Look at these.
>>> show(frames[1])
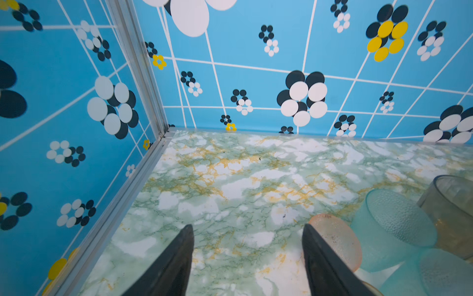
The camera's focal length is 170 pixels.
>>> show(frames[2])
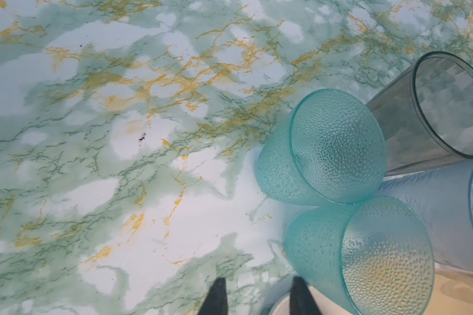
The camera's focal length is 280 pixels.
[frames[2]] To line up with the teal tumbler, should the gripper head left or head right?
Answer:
right
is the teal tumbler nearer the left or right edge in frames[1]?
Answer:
right
